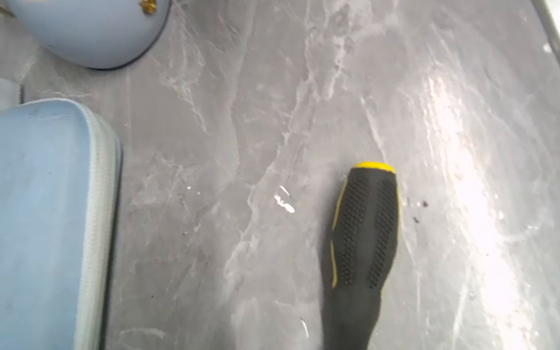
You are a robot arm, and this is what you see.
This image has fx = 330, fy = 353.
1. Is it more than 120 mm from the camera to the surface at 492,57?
yes
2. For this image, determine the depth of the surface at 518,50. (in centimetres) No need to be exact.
Maybe 16 cm.
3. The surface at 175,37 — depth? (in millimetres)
Roughly 200 mm.
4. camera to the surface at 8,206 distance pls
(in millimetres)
The camera is 151 mm from the surface at 8,206.
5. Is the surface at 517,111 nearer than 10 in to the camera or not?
yes
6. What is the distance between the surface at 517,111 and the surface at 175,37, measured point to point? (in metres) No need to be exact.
The distance is about 0.18 m.
